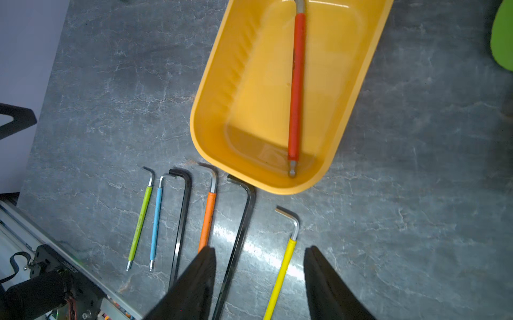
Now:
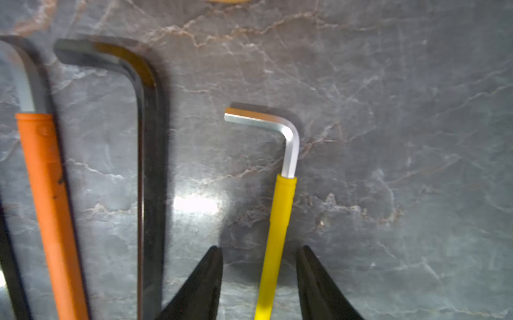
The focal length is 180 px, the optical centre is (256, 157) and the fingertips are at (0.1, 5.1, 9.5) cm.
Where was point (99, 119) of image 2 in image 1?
[230, 198]
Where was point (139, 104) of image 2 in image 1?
[247, 197]
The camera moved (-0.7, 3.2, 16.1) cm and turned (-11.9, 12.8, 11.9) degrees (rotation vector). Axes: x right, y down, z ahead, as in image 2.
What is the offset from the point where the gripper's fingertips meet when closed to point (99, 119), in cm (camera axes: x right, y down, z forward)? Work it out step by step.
Match in image 1: (230, 198)
Lens distortion: small
Corrected for the turn = (230, 198) rotated by (11.9, -12.8, -11.9) degrees = (194, 170)
Disparity in x = 194 - 99 = 95 px
Pixels from centre = 194 - 256 = -62 px
Depth = (focal length * move right - pixels from centre * move ahead) / disparity = (180 * (-0.7) - (-62) * 16.1) / 95 = (-126 - (-998.2)) / 95 = 872.2 / 95 = 9.2 cm
Right of the camera = (x - centre x) * depth / focal length = (99 - 256) * 9.2 / 180 = -8.0 cm
Down from the camera = (y - centre y) * depth / focal length = (119 - 157) * 9.2 / 180 = -1.9 cm
Offset = (right, down, depth) - fingertips = (-8.0, -1.9, 9.2) - (0.1, 5.1, 9.5) = (-8.1, -7.0, -0.3) cm
If I closed now, would that point be between the fingertips? no
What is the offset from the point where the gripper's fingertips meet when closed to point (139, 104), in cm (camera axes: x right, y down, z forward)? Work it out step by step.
Match in image 1: (247, 197)
Lens distortion: small
Corrected for the turn = (247, 197) rotated by (11.9, -12.8, -11.9) degrees = (211, 165)
Disparity in x = 211 - 139 = 72 px
Pixels from centre = 211 - 256 = -45 px
Depth = (focal length * move right - pixels from centre * move ahead) / disparity = (180 * (-0.7) - (-45) * 16.1) / 72 = (-126 - (-724.5)) / 72 = 598.5 / 72 = 8.3 cm
Right of the camera = (x - centre x) * depth / focal length = (139 - 256) * 8.3 / 180 = -5.4 cm
Down from the camera = (y - centre y) * depth / focal length = (104 - 157) * 8.3 / 180 = -2.4 cm
Offset = (right, down, depth) - fingertips = (-5.4, -2.4, 8.3) - (0.1, 5.1, 9.5) = (-5.5, -7.5, -1.2) cm
If I closed now, would that point be between the fingertips? no
